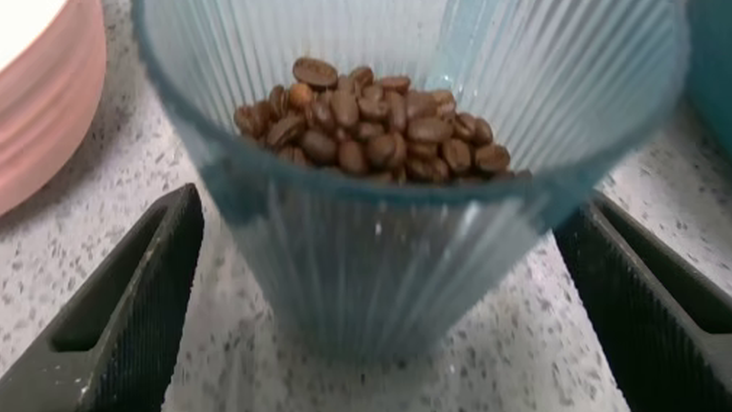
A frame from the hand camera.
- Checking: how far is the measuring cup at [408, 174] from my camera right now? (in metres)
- Its depth is about 0.119 metres.
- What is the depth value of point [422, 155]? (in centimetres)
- It's 11.9 centimetres away.
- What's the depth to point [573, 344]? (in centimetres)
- Maybe 15.1 centimetres.
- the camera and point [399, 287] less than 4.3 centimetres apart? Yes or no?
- no
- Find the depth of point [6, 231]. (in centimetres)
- I'd estimate 16.3 centimetres.
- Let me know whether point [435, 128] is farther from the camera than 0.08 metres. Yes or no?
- yes
